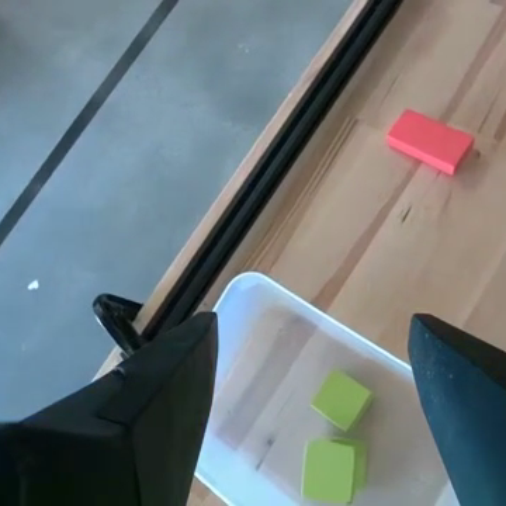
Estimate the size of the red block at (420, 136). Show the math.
Actual span: about 5.9 cm
Endpoints: (395, 125), (464, 156)
Apparent span = sqrt((464 - 395)^2 + (156 - 125)^2) = 76 px
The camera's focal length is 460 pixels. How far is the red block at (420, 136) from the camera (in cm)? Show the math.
Distance = focal length * actual span / apparent span = 460 * 5.9 / 76 = 35.7 cm
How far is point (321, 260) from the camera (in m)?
0.365
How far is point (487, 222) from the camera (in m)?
0.336
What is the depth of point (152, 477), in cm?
6.4
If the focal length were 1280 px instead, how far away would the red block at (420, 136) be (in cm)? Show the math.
Distance = focal length * actual span / apparent span = 1280 * 5.9 / 76 = 99.4 cm
